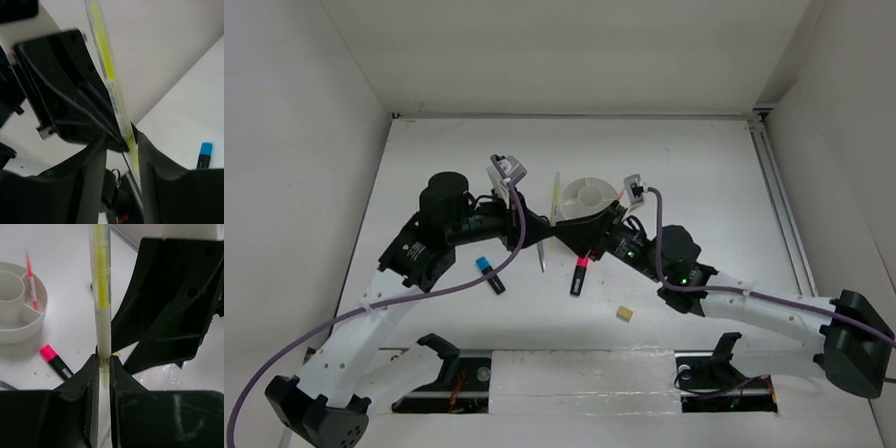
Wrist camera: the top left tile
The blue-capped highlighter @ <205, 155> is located 13 inches from the end effector's fingertips.
